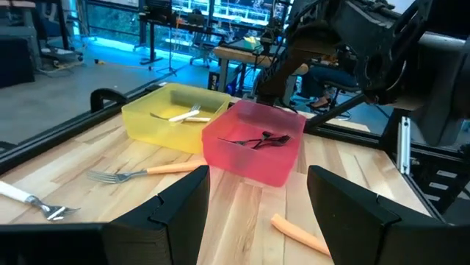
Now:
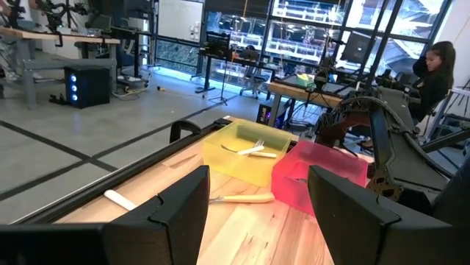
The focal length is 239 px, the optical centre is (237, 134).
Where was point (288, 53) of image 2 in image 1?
[239, 18]
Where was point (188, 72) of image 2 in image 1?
[131, 42]
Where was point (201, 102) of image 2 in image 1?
[148, 74]
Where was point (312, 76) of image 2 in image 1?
[259, 39]
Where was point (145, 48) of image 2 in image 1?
[74, 15]
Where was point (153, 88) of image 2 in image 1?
[90, 62]
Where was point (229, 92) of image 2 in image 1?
[178, 62]
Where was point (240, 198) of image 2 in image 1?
[167, 168]
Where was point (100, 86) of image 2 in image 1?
[19, 61]
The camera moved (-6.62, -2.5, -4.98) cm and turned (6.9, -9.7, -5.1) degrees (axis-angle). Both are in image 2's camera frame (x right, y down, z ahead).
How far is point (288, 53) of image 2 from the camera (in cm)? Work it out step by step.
In image 1: (239, 18)
Lens distortion: small
Without the rotation = (239, 18) rotated by (-6.9, 9.7, 5.1) degrees = (288, 52)
Shift in y = 52 - 53 = -1 px, too small to triangulate
Depth by eye ≈ 429.4 cm
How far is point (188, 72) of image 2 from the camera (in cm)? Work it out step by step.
In image 1: (131, 42)
Lens distortion: small
Without the rotation = (131, 42) rotated by (-6.9, 9.7, 5.1) degrees = (186, 71)
Shift in x = 186 - 188 = -2 px, too small to triangulate
Depth by eye ≈ 505.5 cm
